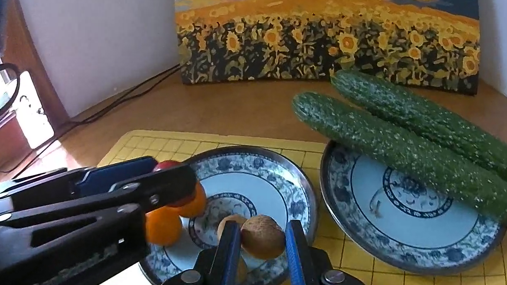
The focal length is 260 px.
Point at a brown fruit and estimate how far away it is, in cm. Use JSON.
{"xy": [262, 238], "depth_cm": 12.1}
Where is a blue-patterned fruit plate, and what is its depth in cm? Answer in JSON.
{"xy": [244, 180], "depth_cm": 22.5}
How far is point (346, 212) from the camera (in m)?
0.176
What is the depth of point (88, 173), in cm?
12.3
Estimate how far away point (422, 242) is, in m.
0.152
